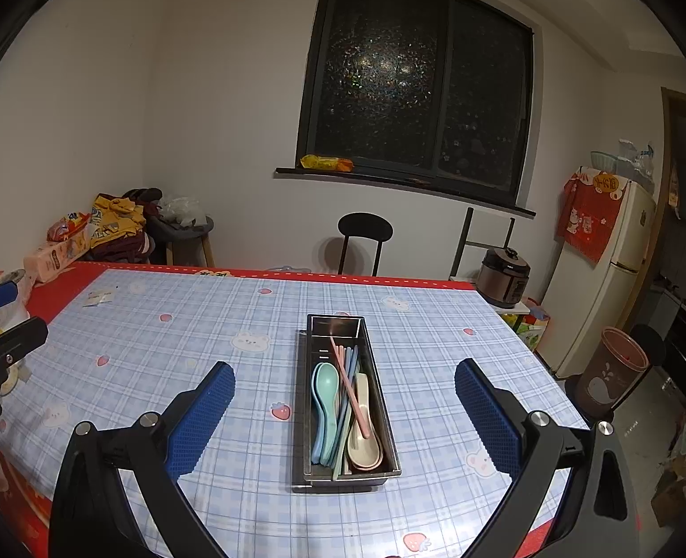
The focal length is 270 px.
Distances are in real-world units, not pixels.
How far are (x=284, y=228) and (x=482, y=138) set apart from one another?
51.11 inches

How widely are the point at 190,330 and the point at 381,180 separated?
1.139 metres

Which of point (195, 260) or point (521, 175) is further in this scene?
point (521, 175)

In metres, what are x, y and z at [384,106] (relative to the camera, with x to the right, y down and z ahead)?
(0.218, -0.915, 1.229)

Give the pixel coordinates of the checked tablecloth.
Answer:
(211, 326)

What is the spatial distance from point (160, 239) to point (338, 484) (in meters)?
1.121

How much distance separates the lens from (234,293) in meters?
0.558

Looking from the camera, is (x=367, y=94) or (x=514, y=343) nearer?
(x=514, y=343)

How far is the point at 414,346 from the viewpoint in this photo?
471 mm

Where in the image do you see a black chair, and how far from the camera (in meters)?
(366, 225), 1.199 meters

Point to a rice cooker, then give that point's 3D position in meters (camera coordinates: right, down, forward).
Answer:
(505, 277), at (0.805, -0.010, 1.188)

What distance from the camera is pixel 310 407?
0.932 ft

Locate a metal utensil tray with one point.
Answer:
(377,379)

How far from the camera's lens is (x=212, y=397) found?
0.084m

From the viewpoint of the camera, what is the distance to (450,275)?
1.589 m

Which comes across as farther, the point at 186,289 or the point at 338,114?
the point at 338,114

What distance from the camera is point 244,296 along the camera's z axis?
0.556 meters

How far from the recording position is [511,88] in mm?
1183

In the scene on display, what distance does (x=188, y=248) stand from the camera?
123.1 centimetres

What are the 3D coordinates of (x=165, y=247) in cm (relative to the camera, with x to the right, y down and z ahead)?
(-80.0, -14.4, 103.9)

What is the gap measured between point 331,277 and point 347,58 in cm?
121.1
